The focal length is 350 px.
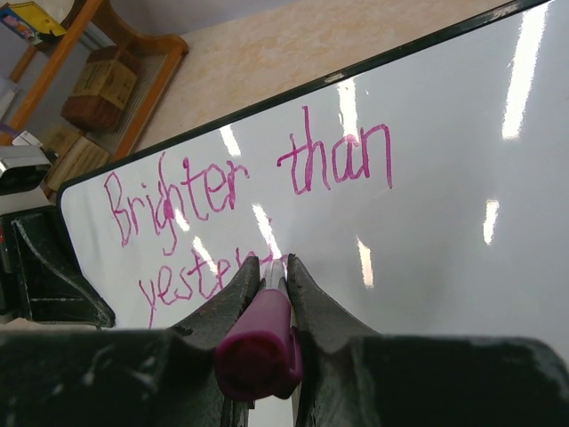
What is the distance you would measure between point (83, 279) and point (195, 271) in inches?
5.16

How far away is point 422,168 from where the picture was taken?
0.572 ft

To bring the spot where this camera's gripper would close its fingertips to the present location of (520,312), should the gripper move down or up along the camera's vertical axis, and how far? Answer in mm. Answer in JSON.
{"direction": "down", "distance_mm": 26}

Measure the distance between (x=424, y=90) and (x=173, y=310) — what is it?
0.232 m

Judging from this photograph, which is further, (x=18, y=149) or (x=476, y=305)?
(x=18, y=149)

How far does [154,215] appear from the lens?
264 millimetres

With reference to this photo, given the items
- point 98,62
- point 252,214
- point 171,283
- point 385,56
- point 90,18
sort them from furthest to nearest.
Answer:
point 98,62 → point 90,18 → point 171,283 → point 252,214 → point 385,56

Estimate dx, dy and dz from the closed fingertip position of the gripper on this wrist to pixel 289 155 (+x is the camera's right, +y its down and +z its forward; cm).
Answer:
(0.7, -5.6, 5.6)

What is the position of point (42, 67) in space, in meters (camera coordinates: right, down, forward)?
(-0.413, -0.255, 0.587)

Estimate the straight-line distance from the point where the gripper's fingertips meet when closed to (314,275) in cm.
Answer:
6.9

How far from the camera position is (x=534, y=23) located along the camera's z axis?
14.4cm

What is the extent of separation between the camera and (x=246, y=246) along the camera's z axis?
23.2 cm

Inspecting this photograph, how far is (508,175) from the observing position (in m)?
0.158

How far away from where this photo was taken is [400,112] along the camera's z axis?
17.4 cm

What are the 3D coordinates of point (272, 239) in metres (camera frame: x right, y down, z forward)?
(-0.007, 0.015, 0.222)

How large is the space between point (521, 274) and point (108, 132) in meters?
0.675

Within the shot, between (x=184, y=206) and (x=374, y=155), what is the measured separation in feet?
0.454

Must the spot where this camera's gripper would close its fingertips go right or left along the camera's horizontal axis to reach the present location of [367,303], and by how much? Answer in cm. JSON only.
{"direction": "right", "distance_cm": 5.2}

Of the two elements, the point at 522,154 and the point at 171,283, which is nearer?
the point at 522,154

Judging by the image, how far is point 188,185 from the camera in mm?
243

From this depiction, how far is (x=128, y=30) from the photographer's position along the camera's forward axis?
2.174 feet

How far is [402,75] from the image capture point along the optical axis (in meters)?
0.170

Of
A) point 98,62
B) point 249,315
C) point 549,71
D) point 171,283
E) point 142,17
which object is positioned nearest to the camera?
point 249,315

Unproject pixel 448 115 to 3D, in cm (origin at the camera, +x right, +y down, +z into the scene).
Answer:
(7.8, -4.8, 16.4)

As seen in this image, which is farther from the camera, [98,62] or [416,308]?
[98,62]

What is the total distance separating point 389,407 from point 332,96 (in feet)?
0.582

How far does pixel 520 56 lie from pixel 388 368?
17.0cm
